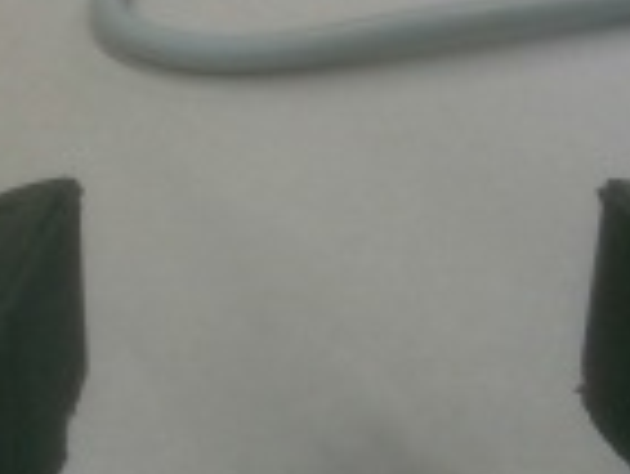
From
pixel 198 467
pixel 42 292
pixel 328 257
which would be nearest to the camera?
pixel 42 292

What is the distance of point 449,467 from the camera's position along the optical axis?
0.146 metres

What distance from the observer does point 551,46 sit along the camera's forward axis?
19.4 cm

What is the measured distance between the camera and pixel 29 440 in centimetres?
7.9

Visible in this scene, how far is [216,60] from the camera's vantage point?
0.188 m

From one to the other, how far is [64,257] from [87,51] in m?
0.115

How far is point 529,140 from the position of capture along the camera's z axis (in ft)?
0.593

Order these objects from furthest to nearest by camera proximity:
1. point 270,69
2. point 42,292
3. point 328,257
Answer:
point 270,69 → point 328,257 → point 42,292

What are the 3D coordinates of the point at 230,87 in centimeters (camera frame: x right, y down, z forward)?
(-1.7, -2.9, 18.8)

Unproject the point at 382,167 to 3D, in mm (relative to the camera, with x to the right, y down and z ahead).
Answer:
(12, -13, 177)

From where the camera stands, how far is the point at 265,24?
19.8 centimetres

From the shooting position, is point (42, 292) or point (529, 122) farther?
point (529, 122)

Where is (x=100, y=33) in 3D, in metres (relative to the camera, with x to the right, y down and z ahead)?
(-0.044, -0.042, 0.195)

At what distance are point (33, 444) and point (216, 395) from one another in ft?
0.240

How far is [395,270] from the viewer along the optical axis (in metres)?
0.165

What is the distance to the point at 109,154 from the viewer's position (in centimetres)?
17.9

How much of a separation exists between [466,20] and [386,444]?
0.291 feet

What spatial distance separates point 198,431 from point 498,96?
0.282ft

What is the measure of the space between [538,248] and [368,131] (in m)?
0.038

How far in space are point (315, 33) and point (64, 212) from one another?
109 millimetres

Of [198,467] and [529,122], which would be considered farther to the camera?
[529,122]

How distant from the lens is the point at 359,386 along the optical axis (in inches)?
6.03
